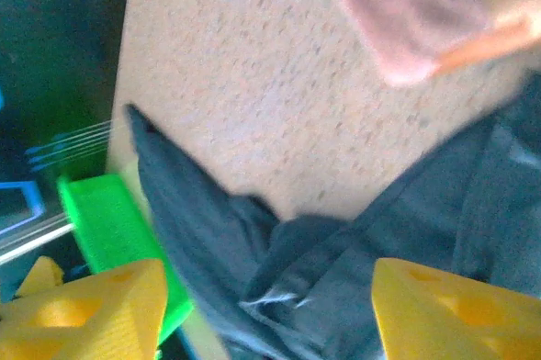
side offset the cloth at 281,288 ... 0.4 inches right.
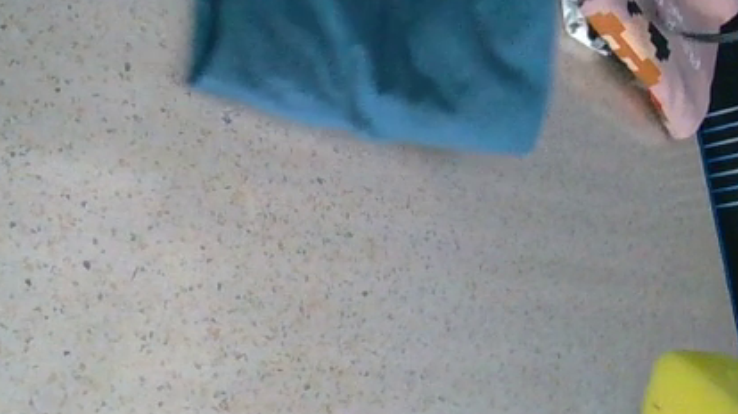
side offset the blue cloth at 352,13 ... 1.3 inches right.
